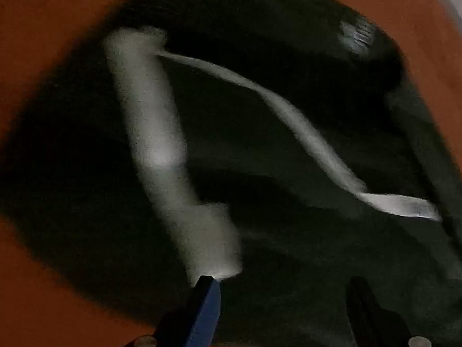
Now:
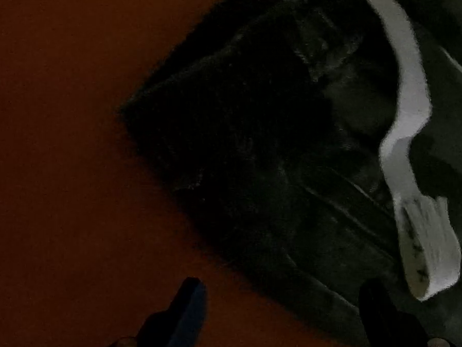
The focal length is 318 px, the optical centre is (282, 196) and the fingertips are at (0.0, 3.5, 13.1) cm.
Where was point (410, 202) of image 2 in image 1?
[176, 212]
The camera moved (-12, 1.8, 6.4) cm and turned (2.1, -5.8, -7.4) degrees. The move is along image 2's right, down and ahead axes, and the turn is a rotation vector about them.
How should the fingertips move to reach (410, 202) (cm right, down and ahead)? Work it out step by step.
Same point in image 1: (176, 212)
Lens distortion: small
With the camera's turn undone = (176, 212) rotated by (-2.1, 5.8, 7.4) degrees = (209, 212)
Parallax in x = 209 - 410 = -201 px
Pixels from centre = 209 - 282 = -73 px
Depth = (focal length × move right - pixels from centre × move ahead) / parallax = (318 × (-12) - (-73) × 6.4) / (-201) = (-3816 - (-467.2)) / (-201) = -3348.8 / (-201) = 16.7 cm
Right of the camera ≈ 7.1 cm
Down from the camera ≈ 0.3 cm
Offset = (right, down, depth) - fingertips = (7.1, 0.3, 16.7) - (0.0, 3.5, 13.1) = (7.1, -3.2, 3.6) cm
If I closed now, would that point be between the fingertips? no
